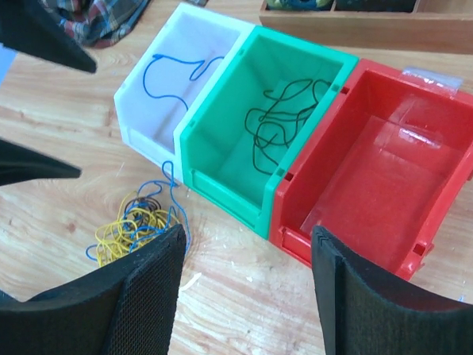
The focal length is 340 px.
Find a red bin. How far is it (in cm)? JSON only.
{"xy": [398, 146], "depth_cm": 33.9}
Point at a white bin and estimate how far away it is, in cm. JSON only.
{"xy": [171, 79], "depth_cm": 43.7}
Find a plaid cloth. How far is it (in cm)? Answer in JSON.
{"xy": [96, 21], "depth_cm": 55.1}
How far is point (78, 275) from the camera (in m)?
0.435
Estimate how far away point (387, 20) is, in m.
0.339
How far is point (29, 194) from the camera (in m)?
0.518
